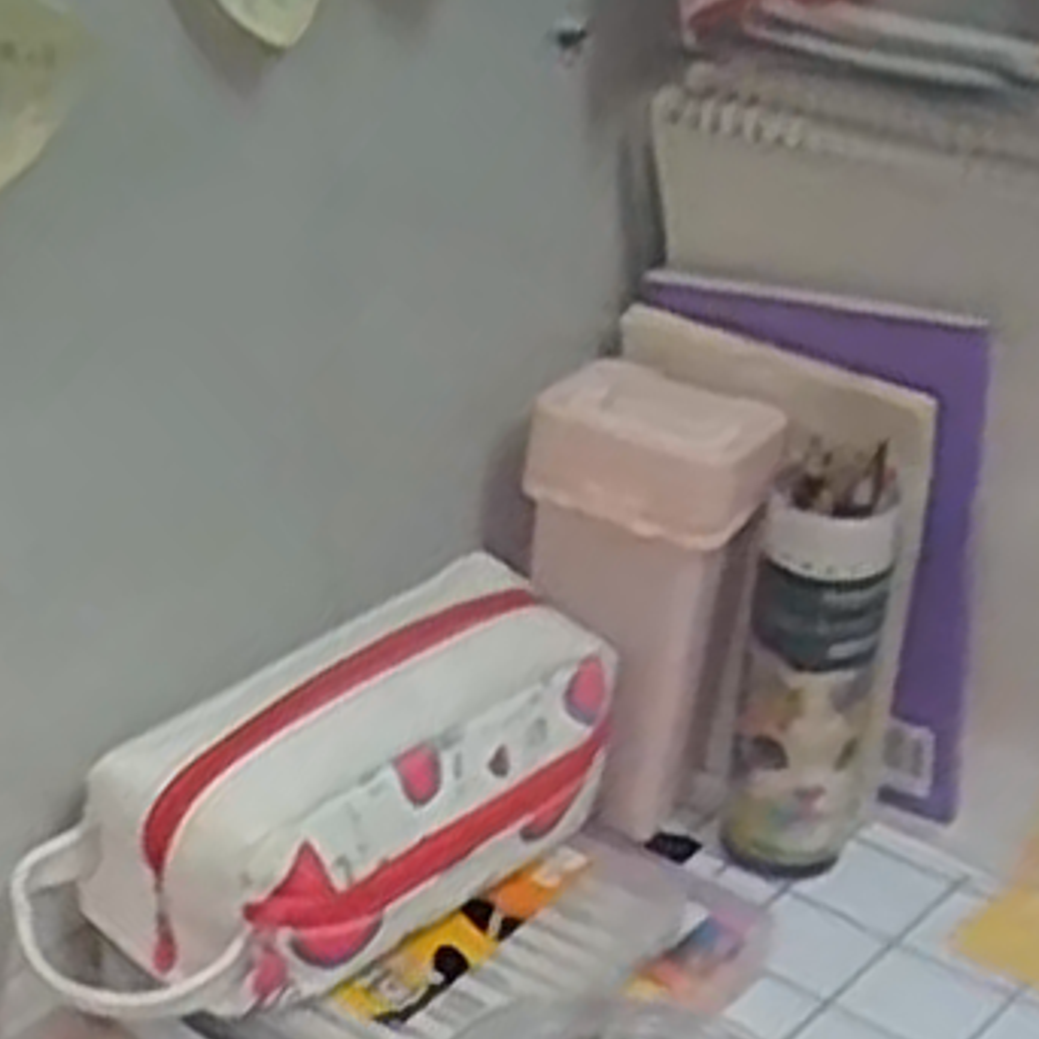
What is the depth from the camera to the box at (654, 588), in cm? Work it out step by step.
Opposite edges: (732, 395), (604, 828)
Actual size across the line of sight ≈ 17.4 cm
Apparent size = √((732 − 604)² + (828 − 395)²) = 452 px
Focal length ≈ 2120 px
Distance = focal length × actual size / apparent size = 2120 × 17.4 / 452 = 81.6 cm
